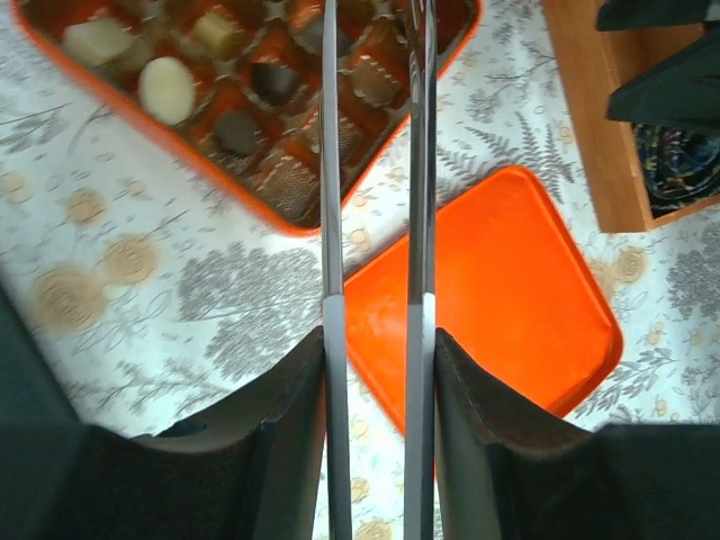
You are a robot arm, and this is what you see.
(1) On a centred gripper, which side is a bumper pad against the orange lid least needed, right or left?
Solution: Left.
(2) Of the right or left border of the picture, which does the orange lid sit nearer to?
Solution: Right.
